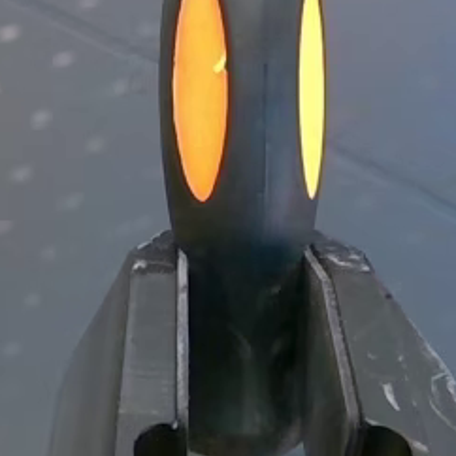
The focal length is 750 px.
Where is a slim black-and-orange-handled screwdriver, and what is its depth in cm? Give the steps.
Location: (242, 25)
Opposite edges: (164, 171), (321, 171)
Span in pixels = 321 - 164 = 157 px
True span ≈ 2.4 cm
Depth = focal length * true span / span in pixels = 750 * 2.4 / 157 = 11.5 cm
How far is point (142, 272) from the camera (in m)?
0.107
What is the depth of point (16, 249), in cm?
30.6
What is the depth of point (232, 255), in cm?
11.1
